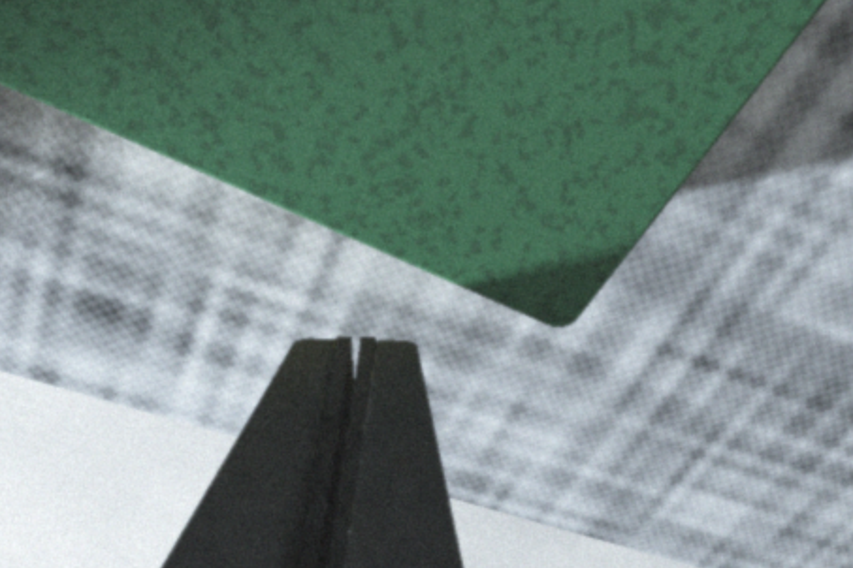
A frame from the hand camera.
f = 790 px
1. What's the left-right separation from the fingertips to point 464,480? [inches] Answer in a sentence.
Measured left/right from the fingertips, point 464,480 sits 0.6 inches right.
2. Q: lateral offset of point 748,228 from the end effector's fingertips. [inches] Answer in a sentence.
Laterally, point 748,228 lies away from the gripper tips by 2.5 inches right.
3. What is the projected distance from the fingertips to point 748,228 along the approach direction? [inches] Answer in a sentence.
Measured along the approach axis, the fingertips are short of point 748,228 by 1.4 inches.
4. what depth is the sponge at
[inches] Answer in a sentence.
Seen from the camera, the sponge lies at a depth of 3.3 inches.
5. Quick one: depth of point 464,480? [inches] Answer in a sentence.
In camera coordinates, point 464,480 has a depth of 6.6 inches.
